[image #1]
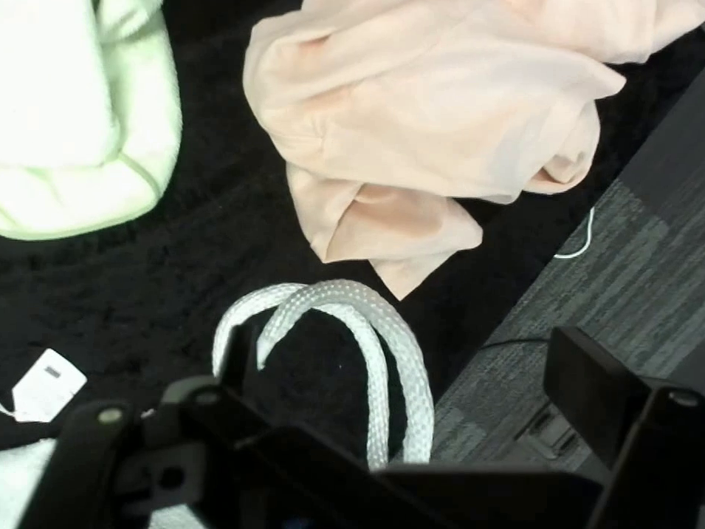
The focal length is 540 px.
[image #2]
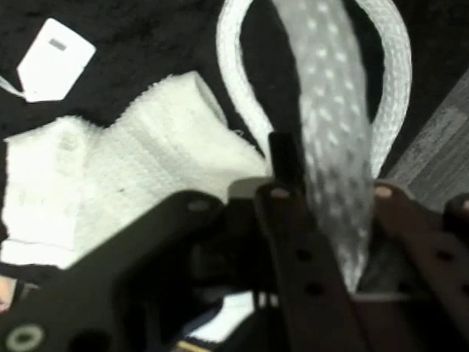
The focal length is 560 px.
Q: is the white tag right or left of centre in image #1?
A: left
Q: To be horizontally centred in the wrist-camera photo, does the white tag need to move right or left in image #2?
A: right
